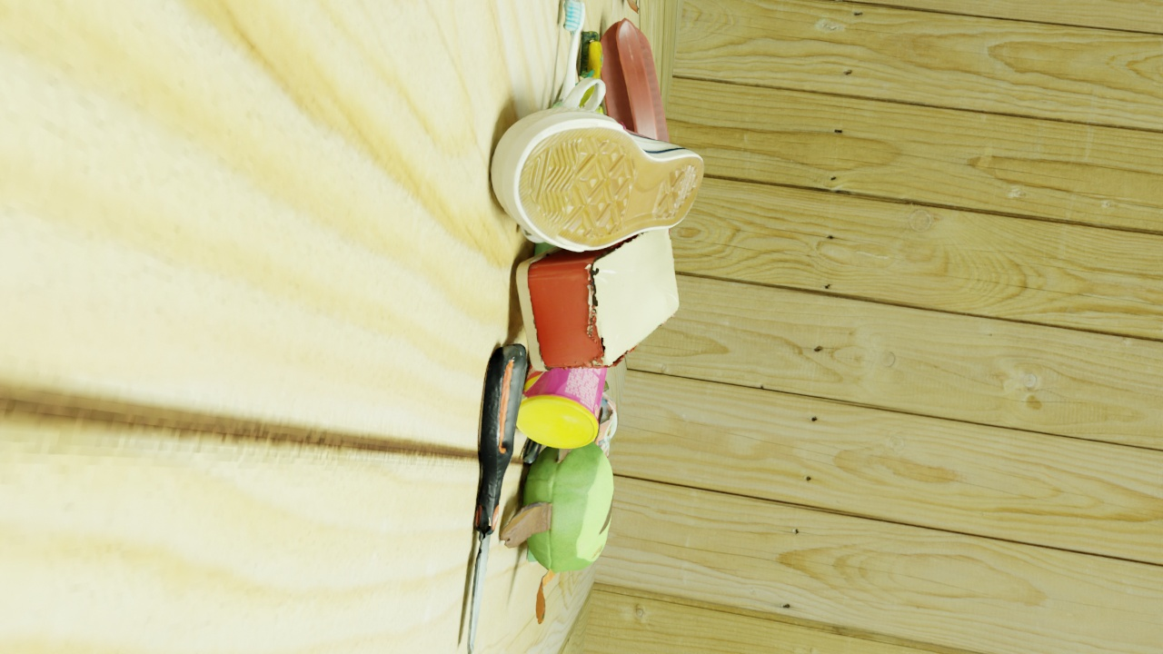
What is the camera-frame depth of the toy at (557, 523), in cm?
83.3
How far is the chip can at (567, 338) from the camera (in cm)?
76.2
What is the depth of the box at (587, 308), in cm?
65.6
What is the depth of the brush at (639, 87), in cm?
88.8
